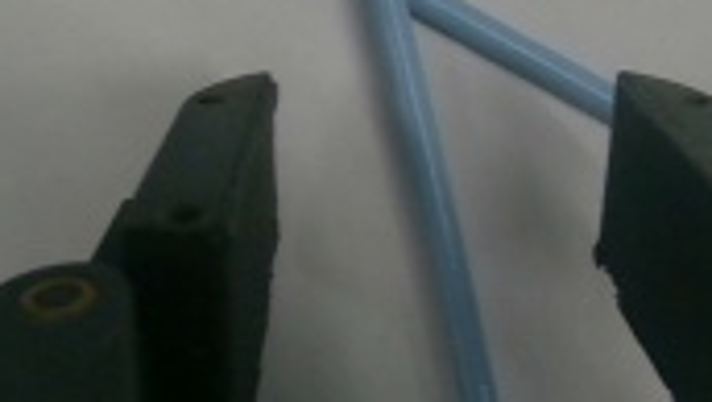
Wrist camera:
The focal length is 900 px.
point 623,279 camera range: 9.4 centimeters
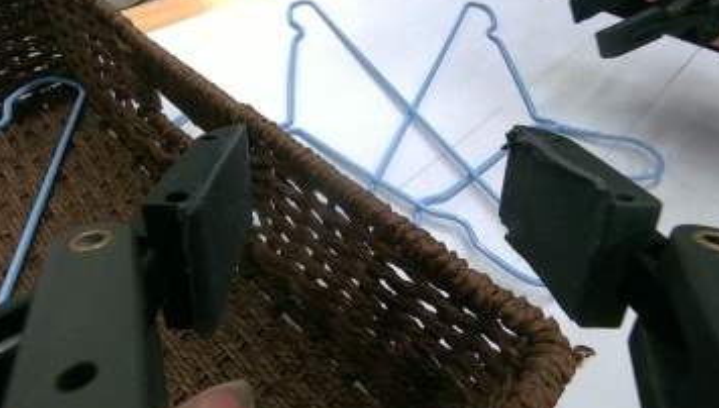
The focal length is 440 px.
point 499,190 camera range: 32.3 centimeters
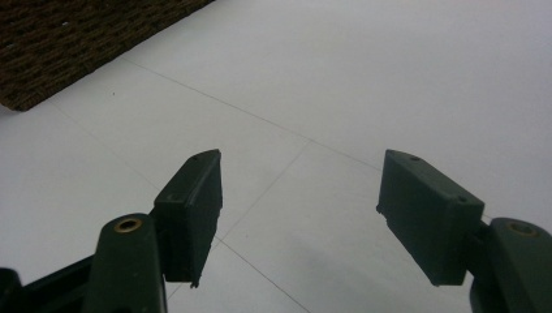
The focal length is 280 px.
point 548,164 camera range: 16.1 centimeters
